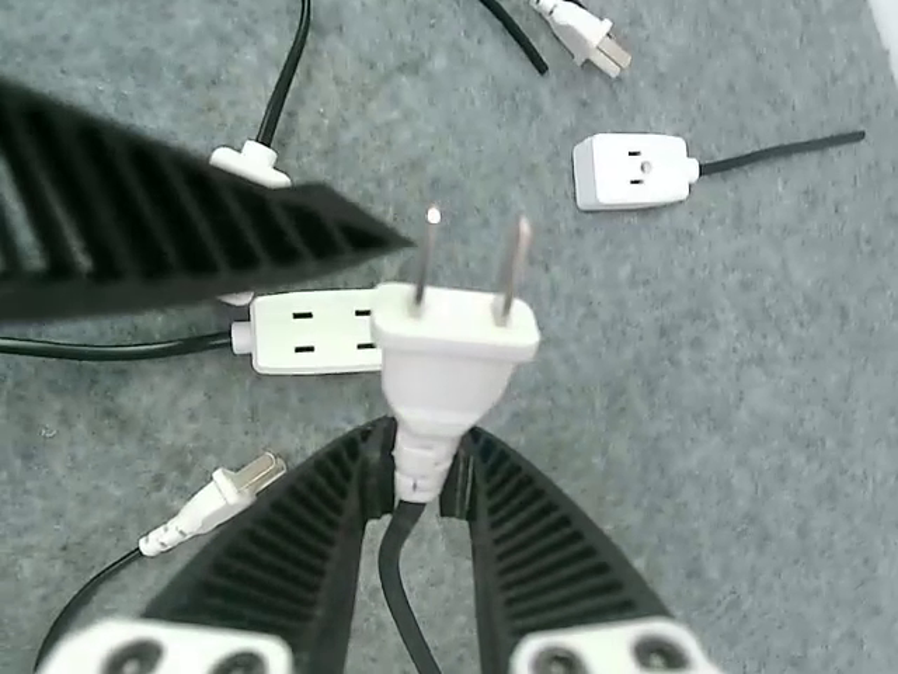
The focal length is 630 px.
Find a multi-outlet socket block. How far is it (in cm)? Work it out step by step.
Location: (312, 336)
Endpoints: (304, 292), (308, 375)
Span in pixels = sqrt((308 - 304)^2 + (375 - 292)^2) = 83 px
Physical span: about 2.9 cm
Depth = focal length * physical span / span in pixels = 630 * 2.9 / 83 = 22.0 cm
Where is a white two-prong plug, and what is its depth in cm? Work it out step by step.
Location: (452, 339)
Endpoints: (384, 366), (534, 351)
Span in pixels = sqrt((534 - 384)^2 + (366 - 351)^2) = 151 px
Physical span: about 2.1 cm
Depth = focal length * physical span / span in pixels = 630 * 2.1 / 151 = 8.8 cm
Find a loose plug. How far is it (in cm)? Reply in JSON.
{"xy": [218, 500], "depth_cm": 21.8}
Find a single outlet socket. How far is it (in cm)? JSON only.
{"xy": [634, 169], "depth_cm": 27.1}
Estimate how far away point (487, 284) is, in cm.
26.8
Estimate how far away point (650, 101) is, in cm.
29.8
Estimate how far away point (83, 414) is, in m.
0.216
